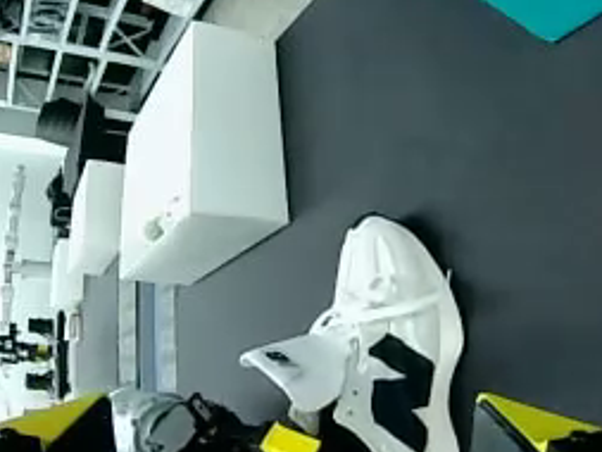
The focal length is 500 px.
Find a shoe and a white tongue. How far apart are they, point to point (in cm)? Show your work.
Shoe: pixel (379, 360), depth ~ 37.9 cm
White tongue: pixel (310, 362), depth ~ 35.5 cm
Offset in the image plane ~ 5.5 cm
Depth offset = 37.9 - 35.5 = 2.4 cm
Total distance = sqrt(offset in the image plane**2 + depth offset**2) = sqrt(5.5**2 + 2.4**2) = 6.0 cm
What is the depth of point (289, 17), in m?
2.495
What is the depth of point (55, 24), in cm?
343.7
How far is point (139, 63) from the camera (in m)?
4.019
